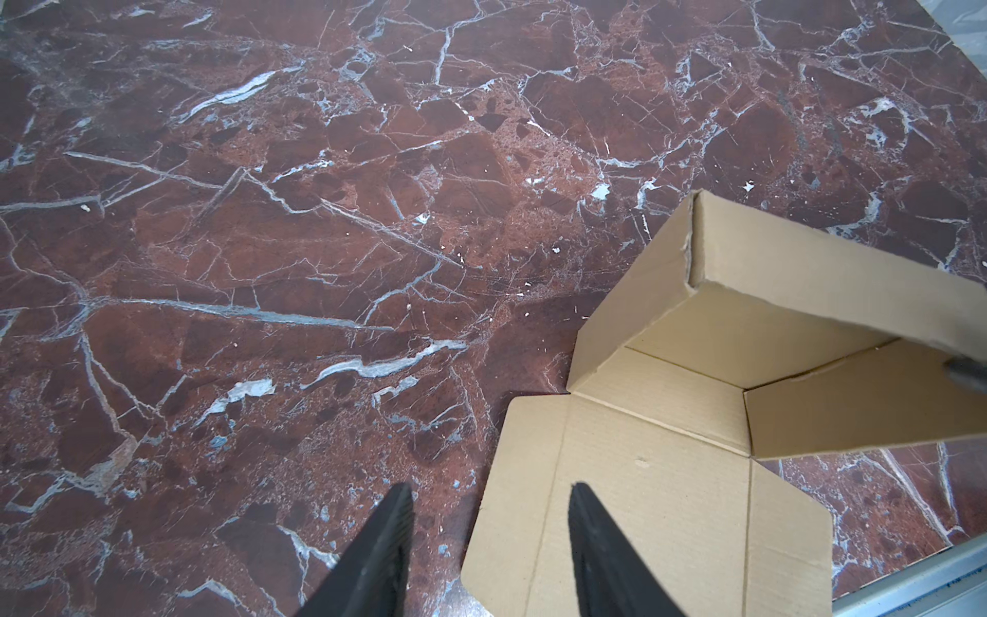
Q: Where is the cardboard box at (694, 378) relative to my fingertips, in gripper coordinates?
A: right: 16.4cm; down: 8.7cm; forward: 16.3cm
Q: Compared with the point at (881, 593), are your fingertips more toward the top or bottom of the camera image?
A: top
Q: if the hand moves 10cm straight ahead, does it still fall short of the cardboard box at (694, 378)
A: yes
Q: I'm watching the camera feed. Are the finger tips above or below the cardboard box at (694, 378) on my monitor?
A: below
